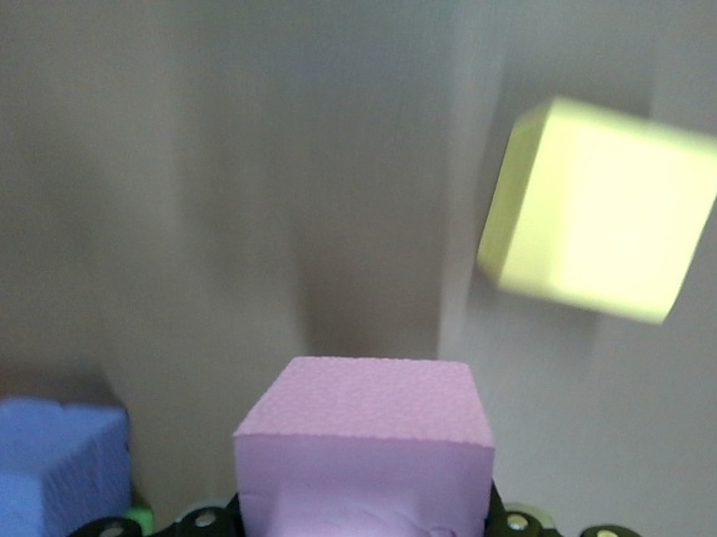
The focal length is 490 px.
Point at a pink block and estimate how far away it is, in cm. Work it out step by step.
Location: (365, 453)
Edge pixels: (238, 480), (491, 480)
Apparent size = 491 - 238 = 253 px
Actual size: about 5.8 cm
Depth = focal length * actual size / apparent size = 490 * 5.8 / 253 = 11.2 cm
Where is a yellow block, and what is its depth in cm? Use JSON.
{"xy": [605, 194], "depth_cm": 15.9}
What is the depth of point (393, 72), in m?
0.205
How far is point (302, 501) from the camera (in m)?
0.113
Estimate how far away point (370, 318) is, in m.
0.231
